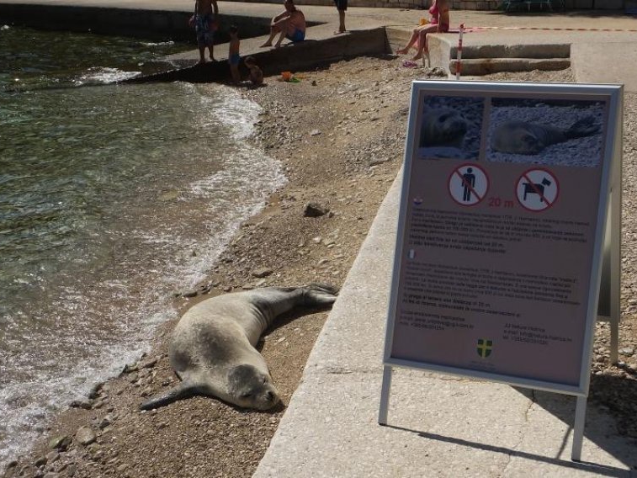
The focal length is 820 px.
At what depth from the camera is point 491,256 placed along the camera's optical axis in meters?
3.46

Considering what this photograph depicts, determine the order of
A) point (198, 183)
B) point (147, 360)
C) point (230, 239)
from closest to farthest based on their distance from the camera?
point (147, 360), point (230, 239), point (198, 183)

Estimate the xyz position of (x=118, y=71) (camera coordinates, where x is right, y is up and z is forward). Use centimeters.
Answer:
(-437, 366, 1783)

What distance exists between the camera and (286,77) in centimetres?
1622

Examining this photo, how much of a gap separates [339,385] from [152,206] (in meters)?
5.98

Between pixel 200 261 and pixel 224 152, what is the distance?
13.5ft

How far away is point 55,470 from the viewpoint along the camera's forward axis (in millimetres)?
5074

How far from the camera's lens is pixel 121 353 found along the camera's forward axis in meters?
6.41

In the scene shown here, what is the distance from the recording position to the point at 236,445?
183 inches

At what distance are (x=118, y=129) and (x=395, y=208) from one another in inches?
308

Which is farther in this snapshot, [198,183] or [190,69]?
[190,69]

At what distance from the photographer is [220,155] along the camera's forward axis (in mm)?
11783

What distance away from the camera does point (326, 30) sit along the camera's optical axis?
1809 centimetres

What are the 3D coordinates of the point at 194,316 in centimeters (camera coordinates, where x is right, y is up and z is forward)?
(-92, -58, 610)

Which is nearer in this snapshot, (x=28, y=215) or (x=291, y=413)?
(x=291, y=413)

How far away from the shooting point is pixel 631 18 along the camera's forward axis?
16.9m

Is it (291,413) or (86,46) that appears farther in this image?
(86,46)

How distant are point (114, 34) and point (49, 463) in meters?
18.8

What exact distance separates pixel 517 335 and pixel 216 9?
15172 mm

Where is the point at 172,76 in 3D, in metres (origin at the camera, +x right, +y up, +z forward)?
(-2.98, 3.31, 16.63)

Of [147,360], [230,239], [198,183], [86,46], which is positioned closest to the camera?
[147,360]

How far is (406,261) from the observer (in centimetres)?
360

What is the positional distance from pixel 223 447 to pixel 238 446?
0.29ft
